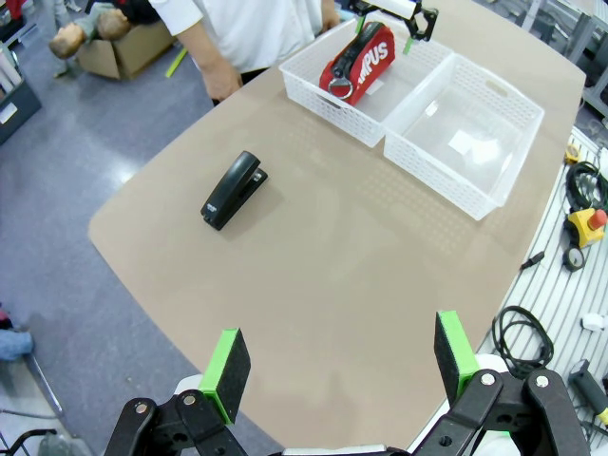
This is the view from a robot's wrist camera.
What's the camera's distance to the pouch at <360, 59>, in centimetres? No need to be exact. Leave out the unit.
54
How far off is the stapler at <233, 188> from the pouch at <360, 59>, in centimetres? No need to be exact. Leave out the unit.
31
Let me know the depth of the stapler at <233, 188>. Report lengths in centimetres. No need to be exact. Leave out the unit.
48
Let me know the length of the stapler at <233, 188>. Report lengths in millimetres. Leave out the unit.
119
